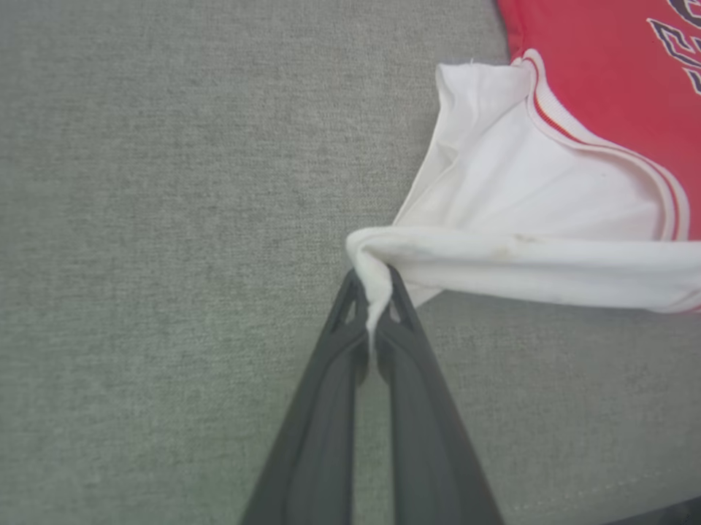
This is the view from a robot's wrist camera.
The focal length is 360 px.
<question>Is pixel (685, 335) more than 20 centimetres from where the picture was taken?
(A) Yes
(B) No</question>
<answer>B</answer>
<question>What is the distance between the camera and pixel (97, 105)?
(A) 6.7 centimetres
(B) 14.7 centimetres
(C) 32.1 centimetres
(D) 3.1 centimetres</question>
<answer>B</answer>
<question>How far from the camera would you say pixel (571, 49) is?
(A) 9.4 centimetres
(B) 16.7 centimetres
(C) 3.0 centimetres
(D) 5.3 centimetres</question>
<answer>B</answer>
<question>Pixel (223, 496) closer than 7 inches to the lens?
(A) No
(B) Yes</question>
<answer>B</answer>
